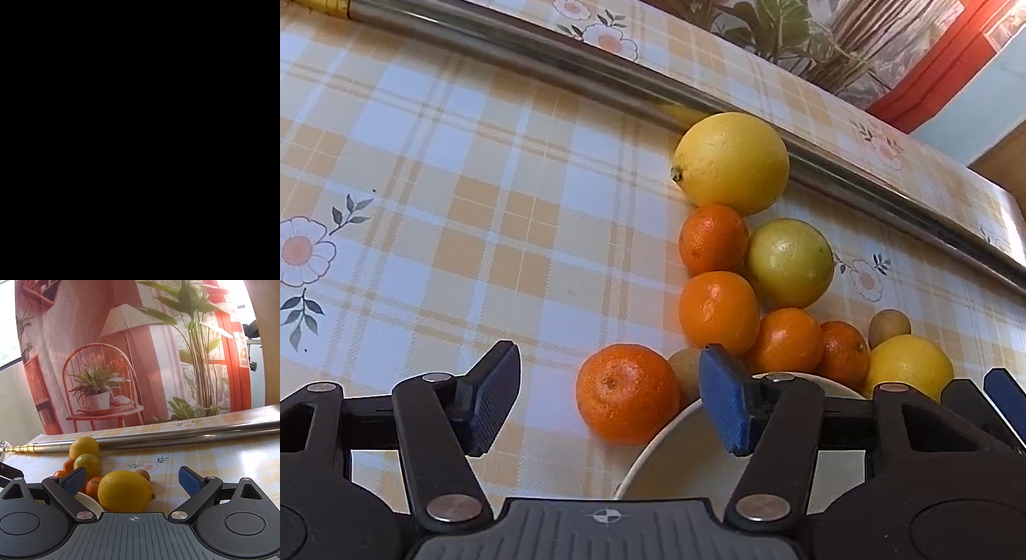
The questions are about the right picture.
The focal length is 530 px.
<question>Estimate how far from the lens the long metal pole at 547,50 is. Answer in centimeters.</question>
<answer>26.6</answer>
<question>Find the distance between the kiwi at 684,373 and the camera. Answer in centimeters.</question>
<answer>20.3</answer>
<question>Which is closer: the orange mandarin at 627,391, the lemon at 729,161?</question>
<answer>orange mandarin</answer>
